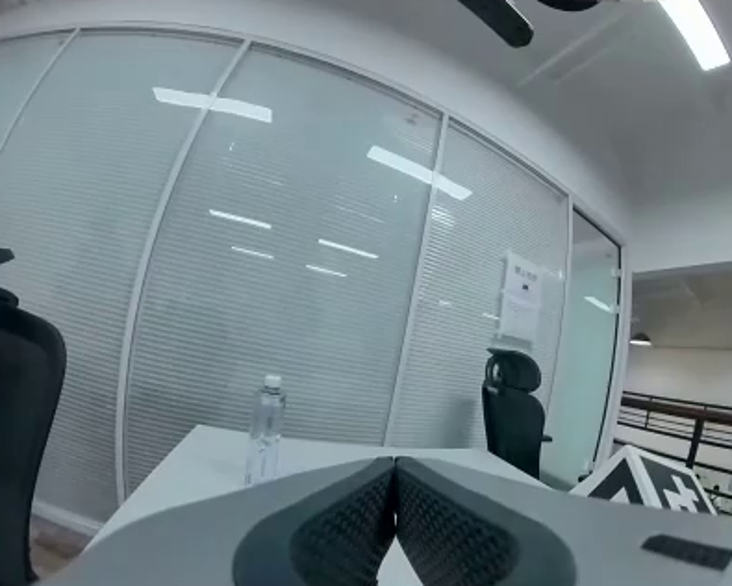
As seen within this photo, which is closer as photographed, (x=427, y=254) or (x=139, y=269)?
(x=139, y=269)

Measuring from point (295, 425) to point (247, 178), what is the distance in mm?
981

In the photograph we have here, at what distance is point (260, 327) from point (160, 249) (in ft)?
1.58

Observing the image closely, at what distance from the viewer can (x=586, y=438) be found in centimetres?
153.6

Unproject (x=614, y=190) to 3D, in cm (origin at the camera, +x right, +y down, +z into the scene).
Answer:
(217.9, -99.1, 190.2)

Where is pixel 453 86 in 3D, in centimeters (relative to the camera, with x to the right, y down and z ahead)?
(49.1, -125.7, 144.7)

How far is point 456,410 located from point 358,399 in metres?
0.50

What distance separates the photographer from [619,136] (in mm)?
1922

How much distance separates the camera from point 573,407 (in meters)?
1.50

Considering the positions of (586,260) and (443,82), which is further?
(586,260)

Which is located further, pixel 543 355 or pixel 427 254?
pixel 543 355

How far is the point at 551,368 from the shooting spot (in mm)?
1427

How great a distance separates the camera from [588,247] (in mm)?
1708

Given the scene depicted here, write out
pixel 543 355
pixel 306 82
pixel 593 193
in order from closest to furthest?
pixel 306 82
pixel 543 355
pixel 593 193

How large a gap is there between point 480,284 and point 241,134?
4.186 feet

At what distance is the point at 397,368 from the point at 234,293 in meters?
0.71

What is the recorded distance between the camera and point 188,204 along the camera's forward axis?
3.197 feet

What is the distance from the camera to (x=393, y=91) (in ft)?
4.27

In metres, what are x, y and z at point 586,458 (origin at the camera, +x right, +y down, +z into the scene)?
(1.680, 1.247, 1.526)

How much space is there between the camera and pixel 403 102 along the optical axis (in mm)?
1313

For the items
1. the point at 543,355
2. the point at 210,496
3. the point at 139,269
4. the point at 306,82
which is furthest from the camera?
the point at 543,355

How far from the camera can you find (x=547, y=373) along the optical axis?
1.41 m

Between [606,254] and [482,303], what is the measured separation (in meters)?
1.50
